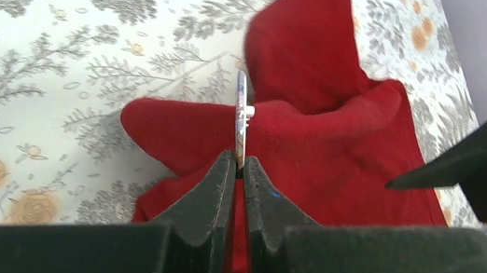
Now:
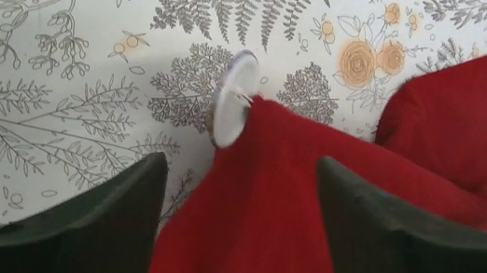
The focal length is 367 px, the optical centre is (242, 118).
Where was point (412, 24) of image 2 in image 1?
out of view
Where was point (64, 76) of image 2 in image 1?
out of view
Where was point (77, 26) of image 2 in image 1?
out of view
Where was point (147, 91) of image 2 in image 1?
out of view
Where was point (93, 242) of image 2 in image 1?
on the gripper
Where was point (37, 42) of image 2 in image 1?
out of view
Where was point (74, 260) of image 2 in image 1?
on the gripper
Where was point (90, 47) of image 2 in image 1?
out of view
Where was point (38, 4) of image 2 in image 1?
out of view
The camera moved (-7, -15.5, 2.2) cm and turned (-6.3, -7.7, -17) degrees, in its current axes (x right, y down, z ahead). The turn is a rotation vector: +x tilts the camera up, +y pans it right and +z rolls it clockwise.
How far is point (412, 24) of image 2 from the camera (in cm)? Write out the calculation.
Same point in image 1: out of view, so can't triangulate
Estimated depth ≈ 32.8 cm
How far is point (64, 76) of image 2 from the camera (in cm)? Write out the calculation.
Same point in image 1: out of view, so can't triangulate
Estimated depth ≈ 21.0 cm
